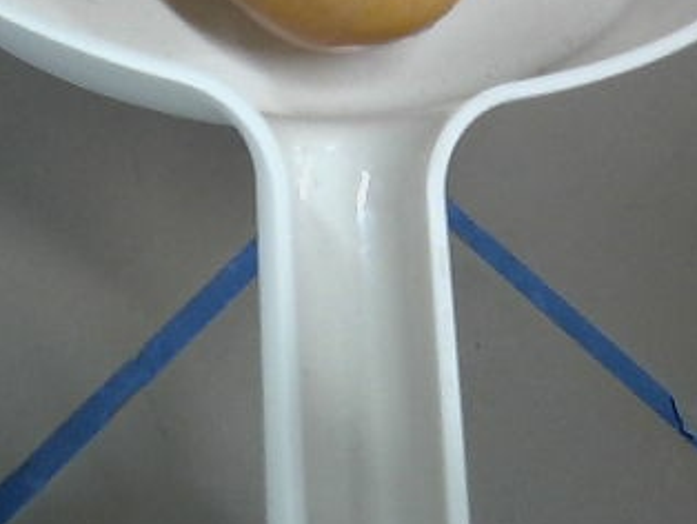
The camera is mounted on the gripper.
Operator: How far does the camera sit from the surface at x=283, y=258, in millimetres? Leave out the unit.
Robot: 156
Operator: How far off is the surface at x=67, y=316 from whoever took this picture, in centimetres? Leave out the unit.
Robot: 33.0
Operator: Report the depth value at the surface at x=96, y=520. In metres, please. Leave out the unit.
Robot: 0.310
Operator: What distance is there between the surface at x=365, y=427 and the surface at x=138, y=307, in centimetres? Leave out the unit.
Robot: 19.3
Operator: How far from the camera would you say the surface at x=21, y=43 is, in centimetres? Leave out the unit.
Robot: 17.5
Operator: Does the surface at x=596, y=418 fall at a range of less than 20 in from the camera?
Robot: Yes
